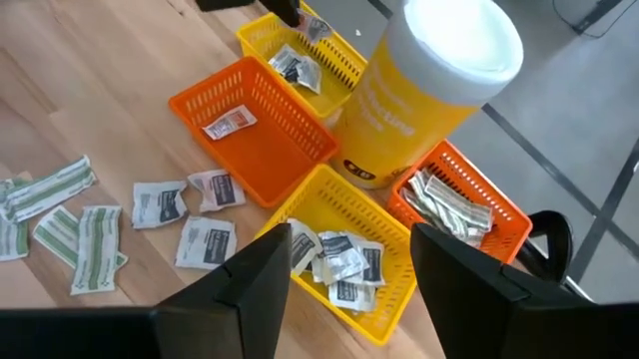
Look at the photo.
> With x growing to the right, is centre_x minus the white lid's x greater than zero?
no
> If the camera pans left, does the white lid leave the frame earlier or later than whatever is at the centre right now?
earlier
